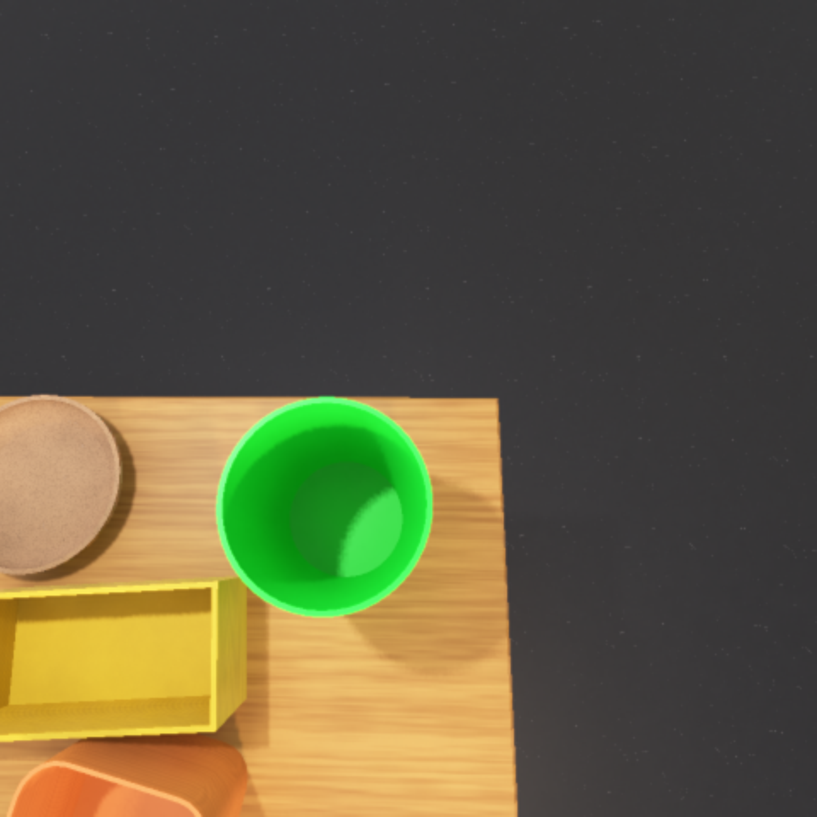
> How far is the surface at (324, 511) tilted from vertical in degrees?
90
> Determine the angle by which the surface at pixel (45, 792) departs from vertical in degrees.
0
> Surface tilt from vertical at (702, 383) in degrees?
90
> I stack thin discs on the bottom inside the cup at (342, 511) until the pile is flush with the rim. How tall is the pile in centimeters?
13.2
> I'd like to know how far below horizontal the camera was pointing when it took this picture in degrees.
76
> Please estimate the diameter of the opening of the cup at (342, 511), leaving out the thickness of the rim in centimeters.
8.7
